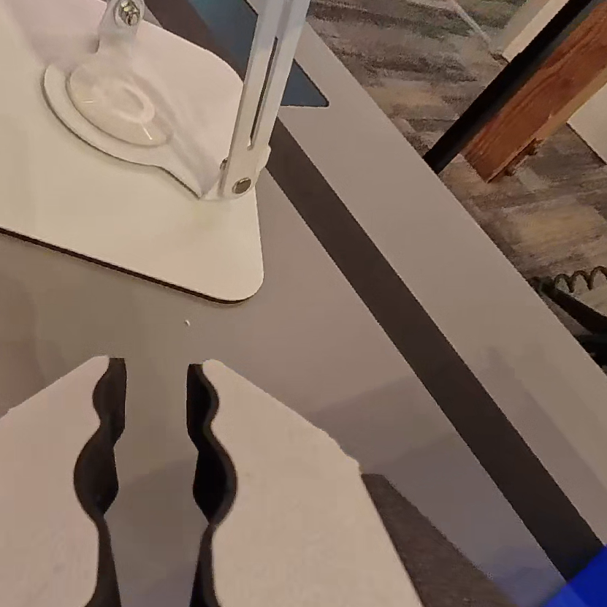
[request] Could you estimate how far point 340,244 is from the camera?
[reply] ~39 cm
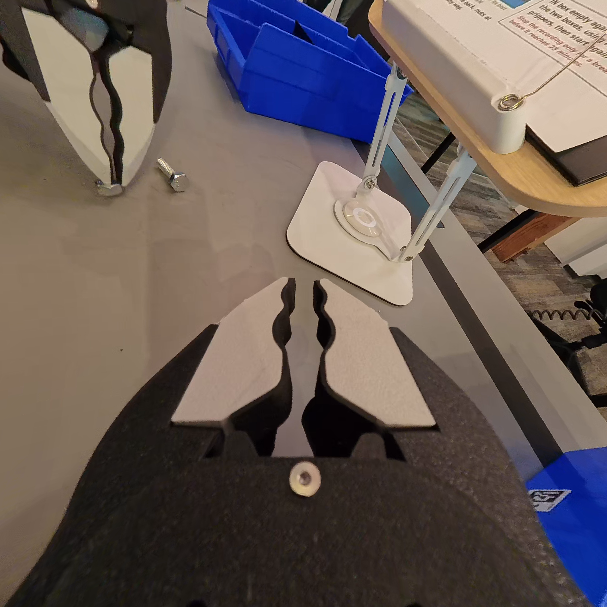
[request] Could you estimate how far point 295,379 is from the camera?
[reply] ~20 cm
